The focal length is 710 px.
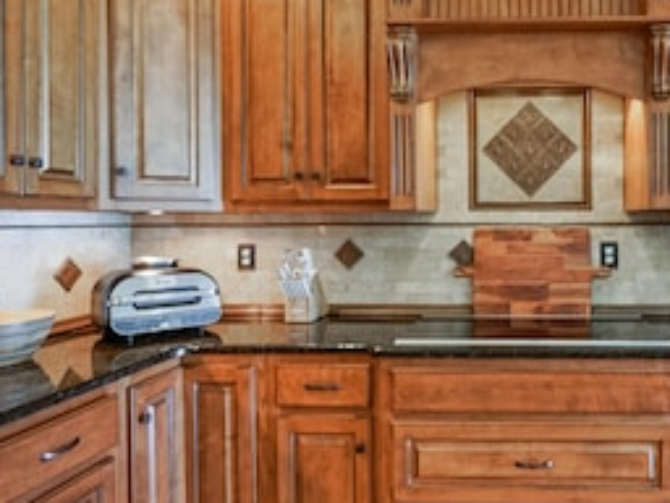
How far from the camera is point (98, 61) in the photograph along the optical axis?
267 centimetres

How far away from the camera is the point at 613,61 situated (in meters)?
2.50

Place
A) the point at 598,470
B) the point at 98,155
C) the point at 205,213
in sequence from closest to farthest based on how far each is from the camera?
the point at 598,470
the point at 98,155
the point at 205,213

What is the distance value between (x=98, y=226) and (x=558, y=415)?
6.70 ft

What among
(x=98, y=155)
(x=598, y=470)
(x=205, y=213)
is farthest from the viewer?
(x=205, y=213)

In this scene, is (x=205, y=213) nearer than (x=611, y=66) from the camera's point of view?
No

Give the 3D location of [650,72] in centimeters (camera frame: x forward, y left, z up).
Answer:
(244, -118, 68)

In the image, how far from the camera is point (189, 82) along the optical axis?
2898mm

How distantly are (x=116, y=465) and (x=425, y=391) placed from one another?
933 millimetres

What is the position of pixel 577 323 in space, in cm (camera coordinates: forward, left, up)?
(275, -99, -29)

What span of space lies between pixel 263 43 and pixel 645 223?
5.69 ft

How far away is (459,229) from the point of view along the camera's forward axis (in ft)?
10.1

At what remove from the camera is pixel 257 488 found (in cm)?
267

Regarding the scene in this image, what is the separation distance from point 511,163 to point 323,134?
0.81 meters

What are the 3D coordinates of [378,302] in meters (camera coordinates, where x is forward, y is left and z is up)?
(3.17, -0.22, -0.22)

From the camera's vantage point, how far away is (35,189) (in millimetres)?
2416

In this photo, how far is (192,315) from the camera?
283 centimetres

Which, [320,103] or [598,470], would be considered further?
[320,103]

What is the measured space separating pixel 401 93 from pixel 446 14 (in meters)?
0.34

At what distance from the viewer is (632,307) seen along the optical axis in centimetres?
286

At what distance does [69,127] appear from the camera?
255cm

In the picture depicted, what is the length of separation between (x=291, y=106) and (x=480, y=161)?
81 centimetres
